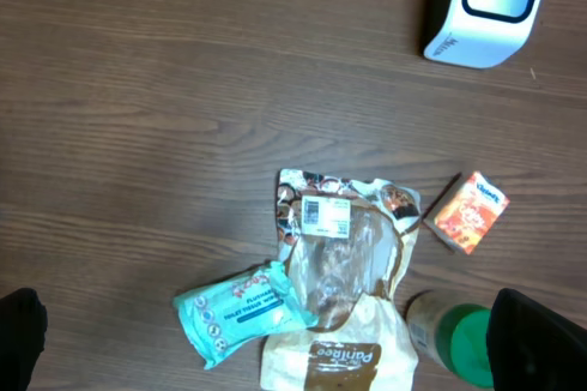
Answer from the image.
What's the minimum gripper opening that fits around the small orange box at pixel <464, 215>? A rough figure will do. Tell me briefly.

I'd put it at 8 centimeters.

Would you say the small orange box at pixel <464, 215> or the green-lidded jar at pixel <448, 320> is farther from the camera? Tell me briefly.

The small orange box, I'd say.

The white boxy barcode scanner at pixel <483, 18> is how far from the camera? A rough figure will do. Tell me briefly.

Close to 39 centimeters.

